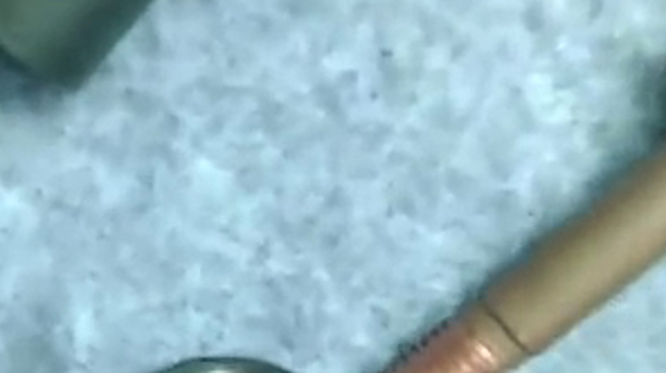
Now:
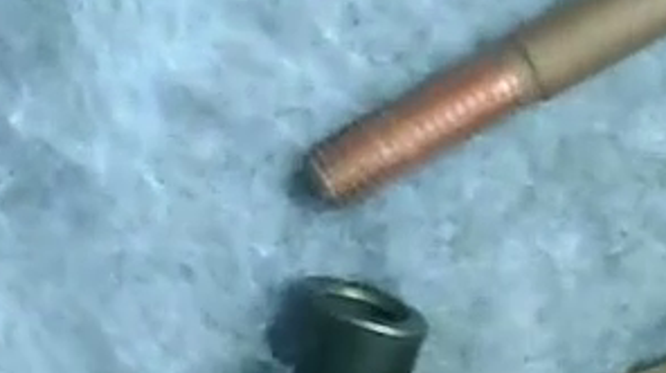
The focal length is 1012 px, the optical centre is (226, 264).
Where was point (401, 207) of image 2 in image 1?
out of view
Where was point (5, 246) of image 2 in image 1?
out of view
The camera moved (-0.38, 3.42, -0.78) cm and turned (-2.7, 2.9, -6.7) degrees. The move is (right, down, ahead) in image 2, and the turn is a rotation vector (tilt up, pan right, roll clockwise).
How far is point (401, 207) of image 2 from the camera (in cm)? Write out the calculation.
Same point in image 1: out of view, so can't triangulate
Depth by eye ≈ 13.6 cm
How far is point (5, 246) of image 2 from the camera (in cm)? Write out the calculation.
Same point in image 1: out of view, so can't triangulate
Depth by eye ≈ 13.3 cm
